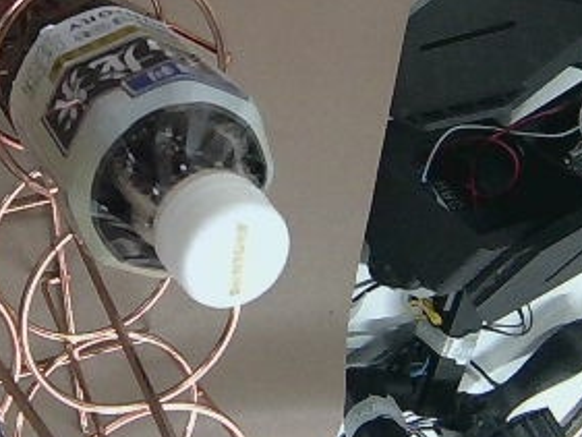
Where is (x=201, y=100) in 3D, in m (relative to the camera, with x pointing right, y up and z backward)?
(-0.025, 0.034, -0.276)

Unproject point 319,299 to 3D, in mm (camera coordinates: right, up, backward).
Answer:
(15, -44, -541)

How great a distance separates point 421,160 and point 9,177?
0.882 ft

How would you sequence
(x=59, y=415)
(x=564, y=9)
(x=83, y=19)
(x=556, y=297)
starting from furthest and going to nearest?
(x=556, y=297) > (x=564, y=9) > (x=59, y=415) > (x=83, y=19)

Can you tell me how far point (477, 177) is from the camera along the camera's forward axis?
60.9 centimetres

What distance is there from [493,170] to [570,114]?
0.069 metres

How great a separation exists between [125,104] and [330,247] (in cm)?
26.8

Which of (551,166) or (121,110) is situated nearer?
(121,110)

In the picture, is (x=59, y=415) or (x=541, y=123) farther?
(x=541, y=123)

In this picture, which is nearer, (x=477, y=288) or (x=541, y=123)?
(x=477, y=288)

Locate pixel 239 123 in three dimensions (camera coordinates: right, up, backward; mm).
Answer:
(-15, 27, -278)

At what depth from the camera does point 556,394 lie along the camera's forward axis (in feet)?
2.628

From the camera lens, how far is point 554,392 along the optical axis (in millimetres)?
799

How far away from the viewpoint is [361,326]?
70.7 cm

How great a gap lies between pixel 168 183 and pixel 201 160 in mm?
11

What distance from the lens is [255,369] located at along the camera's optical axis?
0.538 meters

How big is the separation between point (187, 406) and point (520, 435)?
0.970ft

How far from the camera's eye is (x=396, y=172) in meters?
0.583

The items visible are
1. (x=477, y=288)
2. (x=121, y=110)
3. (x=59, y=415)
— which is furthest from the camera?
(x=477, y=288)

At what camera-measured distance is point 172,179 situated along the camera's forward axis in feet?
0.858

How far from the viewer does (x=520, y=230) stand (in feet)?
1.787

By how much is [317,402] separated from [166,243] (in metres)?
0.331

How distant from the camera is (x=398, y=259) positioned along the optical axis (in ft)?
1.928
